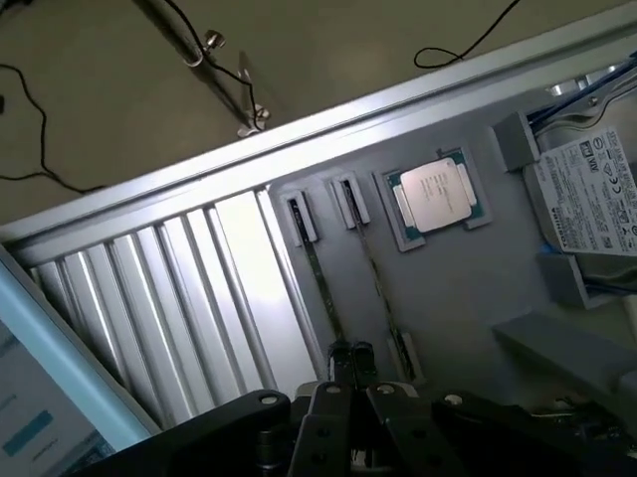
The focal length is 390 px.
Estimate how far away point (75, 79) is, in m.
1.18
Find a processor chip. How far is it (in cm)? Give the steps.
Position in the image: (434, 191)
Endpoints: (426, 164), (449, 224)
Size in pixels = √((449 - 426)² + (224 - 164)²) = 64 px
Actual size ≈ 4.2 cm
Distance from the camera = focal length × actual size / size in pixels = 390 × 4.2 / 64 = 25.6 cm
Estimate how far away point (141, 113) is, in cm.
117.2
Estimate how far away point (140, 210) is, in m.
0.28
